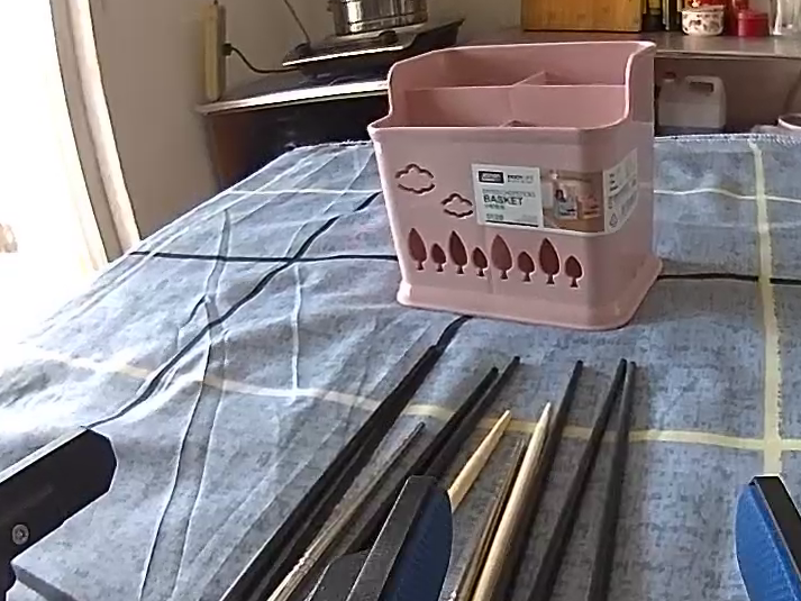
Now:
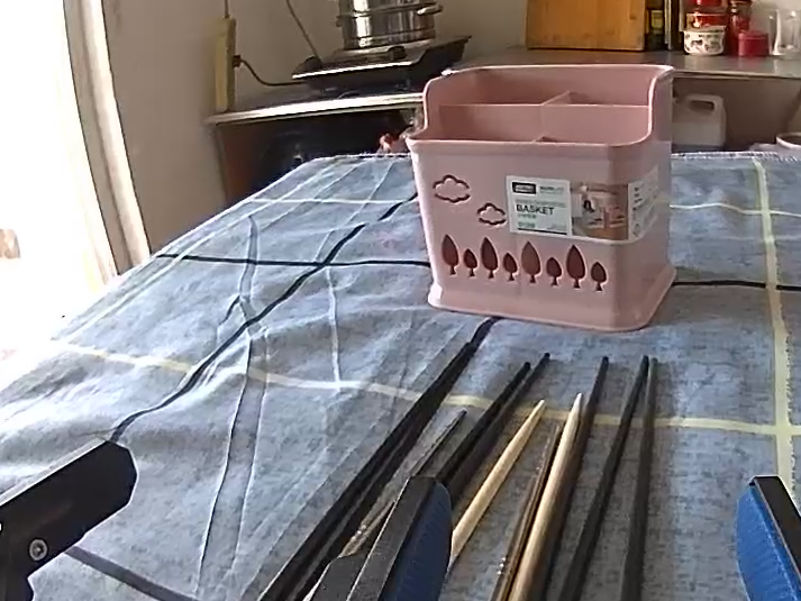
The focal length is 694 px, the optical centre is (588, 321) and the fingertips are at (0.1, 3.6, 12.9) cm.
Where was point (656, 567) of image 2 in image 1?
out of view
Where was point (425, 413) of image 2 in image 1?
[382, 425]
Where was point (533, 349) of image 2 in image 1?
[501, 352]
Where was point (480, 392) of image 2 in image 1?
[441, 401]
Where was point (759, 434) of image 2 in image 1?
[743, 449]
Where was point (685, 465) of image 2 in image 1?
[660, 486]
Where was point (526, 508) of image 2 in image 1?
[482, 535]
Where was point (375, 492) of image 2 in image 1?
[325, 512]
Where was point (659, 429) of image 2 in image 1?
[633, 443]
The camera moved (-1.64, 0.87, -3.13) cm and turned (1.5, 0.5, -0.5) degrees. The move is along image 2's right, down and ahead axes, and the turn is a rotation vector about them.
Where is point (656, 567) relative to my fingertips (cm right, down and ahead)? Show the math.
Match in image 1: out of view, so can't triangulate
Depth ≈ 23.7 cm
Right of the camera ≈ 2.4 cm
Down from the camera ≈ 8.8 cm
Offset = (right, down, depth) - fingertips = (2.4, 8.8, 23.7) - (0.1, 3.6, 12.9) = (2.3, 5.2, 10.8) cm
Between the fingers? no
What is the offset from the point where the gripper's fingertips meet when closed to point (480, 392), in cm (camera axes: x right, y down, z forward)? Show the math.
Match in image 1: (441, 401)
Lens distortion: small
Corrected for the turn = (441, 401) rotated by (-1.5, -0.5, 0.5) degrees = (433, 418)
Disparity in x = 433 - 480 = -47 px
Pixels from centre = 433 - 588 = -155 px
Depth = (focal length · move right - pixels from centre · move ahead) / disparity = (694 · (-1.64) - (-155) · (-3.13)) / (-47) = (-1138.16 - 485.15) / (-47) = -1623.31 / (-47) = 34.5 cm
Right of the camera = (x - centre x) · depth / focal length = (480 - 588) · 34.5 / 694 = -5.4 cm
Down from the camera = (y - centre y) · depth / focal length = (392 - 321) · 34.5 / 694 = 3.5 cm
Offset = (right, down, depth) - fingertips = (-5.4, 3.5, 34.5) - (0.1, 3.6, 12.9) = (-5.5, -0.1, 21.6) cm
Between the fingers? no
